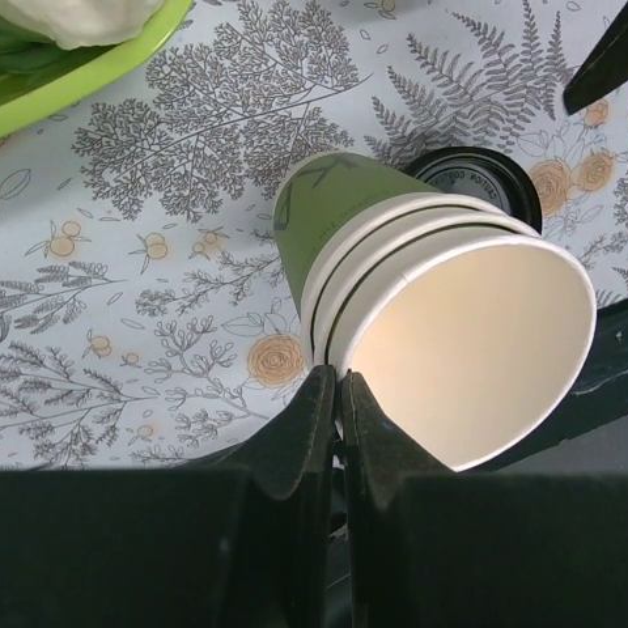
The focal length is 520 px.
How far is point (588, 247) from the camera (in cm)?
38.4
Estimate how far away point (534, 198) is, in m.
0.299
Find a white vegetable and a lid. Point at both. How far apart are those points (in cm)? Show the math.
White vegetable: pixel (72, 22), depth ≈ 15.5 cm
Lid: pixel (479, 173), depth ≈ 29.9 cm
Difference across the image ≈ 16.2 cm
Depth difference = 29.9 - 15.5 = 14.4 cm
Straight-line distance = √(difference across the image² + depth difference²) = √(16.2² + 14.4²) = 21.7 cm
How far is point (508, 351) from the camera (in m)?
0.185
